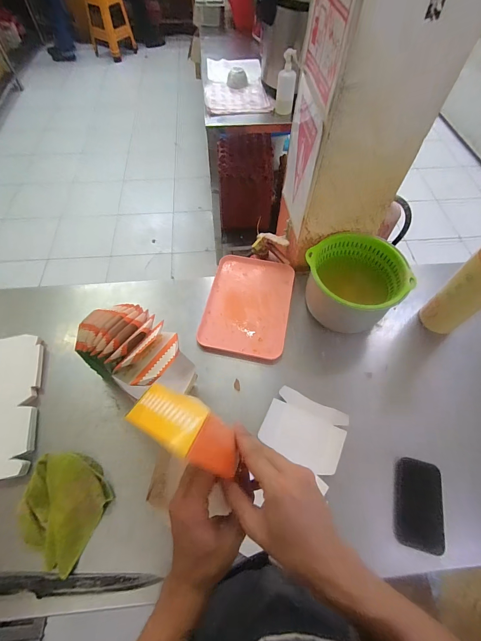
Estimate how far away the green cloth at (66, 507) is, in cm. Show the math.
Opposite edges: (102, 468), (45, 568)
Physical size across the view ≈ 21.2 cm
Size in pixels = sqrt((102 - 45)^2 + (568 - 468)^2) = 115 px
Focal length ≈ 300 px
Distance = focal length * physical size / size in pixels = 300 * 21.2 / 115 = 55.3 cm
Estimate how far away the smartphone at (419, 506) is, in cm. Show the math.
Opposite edges: (419, 460), (419, 551)
Physical size across the view ≈ 17.5 cm
Size in pixels = 551 - 460 = 91 px
Distance = focal length * physical size / size in pixels = 300 * 17.5 / 91 = 57.7 cm
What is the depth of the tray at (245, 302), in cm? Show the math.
Opposite edges: (257, 258), (237, 356)
Physical size across the view ≈ 26.7 cm
Size in pixels = sqrt((257 - 237)^2 + (356 - 258)^2) = 100 px
Distance = focal length * physical size / size in pixels = 300 * 26.7 / 100 = 80.1 cm
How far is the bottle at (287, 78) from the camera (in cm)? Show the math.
Opposite edges: (290, 48), (283, 115)
Physical size across the view ≈ 28.6 cm
Size in pixels = sqrt((290 - 283)^2 + (115 - 48)^2) = 67 px
Distance = focal length * physical size / size in pixels = 300 * 28.6 / 67 = 128.1 cm
